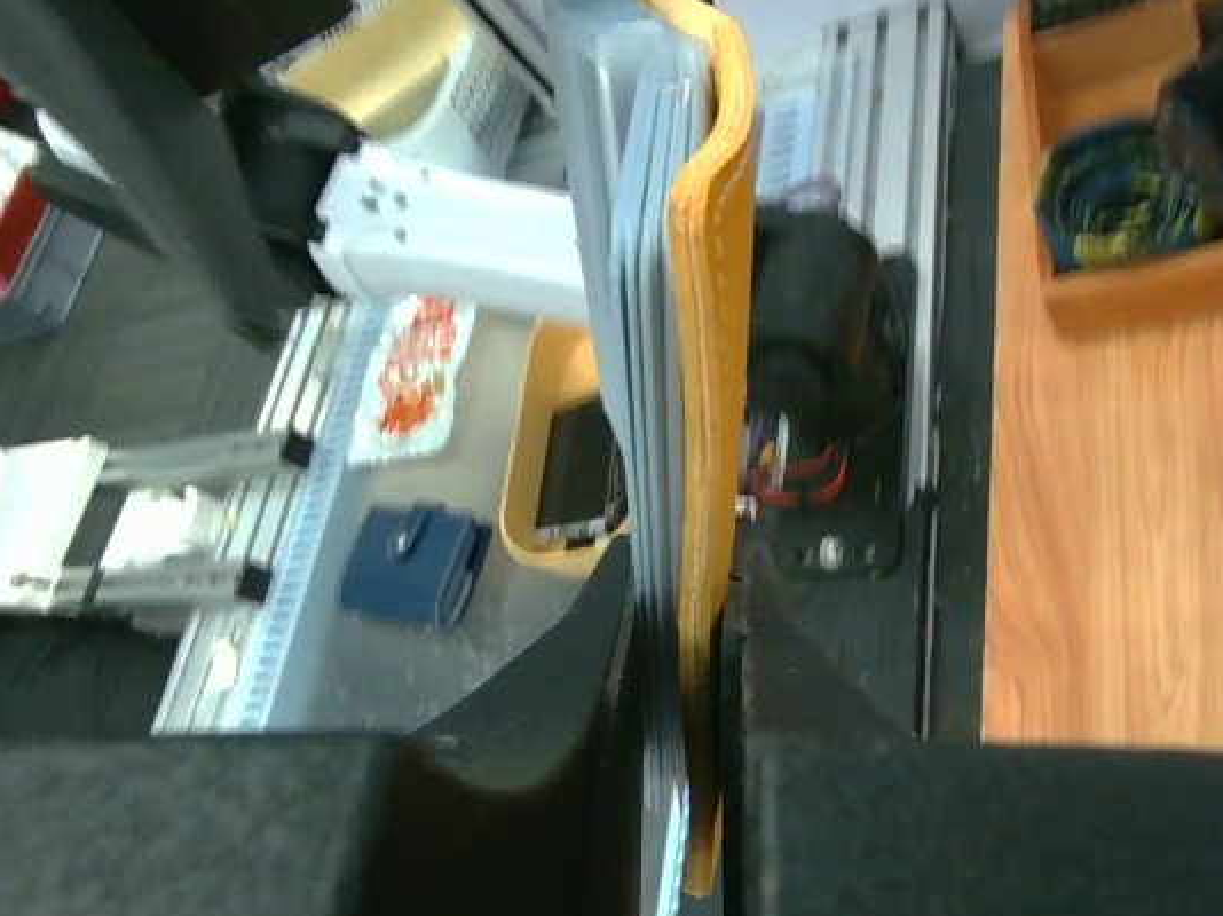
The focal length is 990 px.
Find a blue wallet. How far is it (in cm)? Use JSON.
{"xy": [420, 550], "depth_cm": 64.5}
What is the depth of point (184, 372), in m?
2.557
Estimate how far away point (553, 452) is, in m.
0.635
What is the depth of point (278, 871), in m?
0.031
